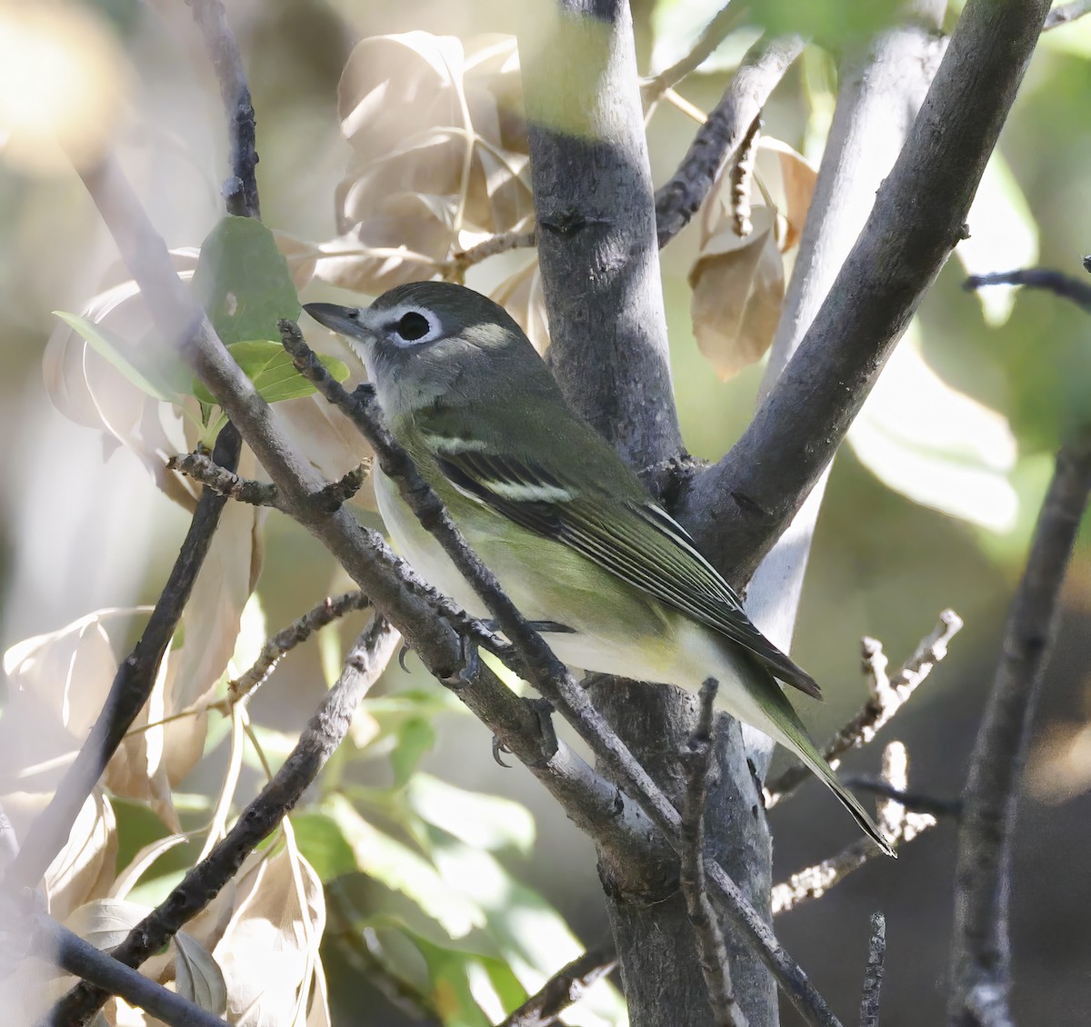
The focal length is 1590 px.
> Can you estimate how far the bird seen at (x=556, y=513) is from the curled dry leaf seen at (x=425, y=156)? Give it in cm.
7.2 cm
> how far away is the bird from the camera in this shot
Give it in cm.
24.8 cm
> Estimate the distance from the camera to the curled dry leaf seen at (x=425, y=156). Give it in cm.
27.7 cm
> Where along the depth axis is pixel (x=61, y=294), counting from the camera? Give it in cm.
22.5 cm
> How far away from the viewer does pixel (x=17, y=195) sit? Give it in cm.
20.2 cm
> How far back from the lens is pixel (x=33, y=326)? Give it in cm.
22.7 cm
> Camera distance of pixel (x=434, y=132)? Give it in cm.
27.4 cm
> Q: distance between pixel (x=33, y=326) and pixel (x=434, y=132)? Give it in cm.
8.1 cm
